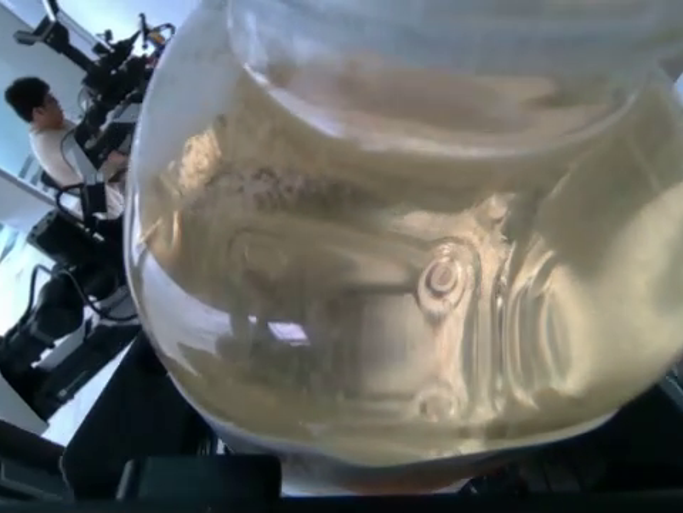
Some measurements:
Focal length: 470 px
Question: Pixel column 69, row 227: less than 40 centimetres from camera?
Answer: No.

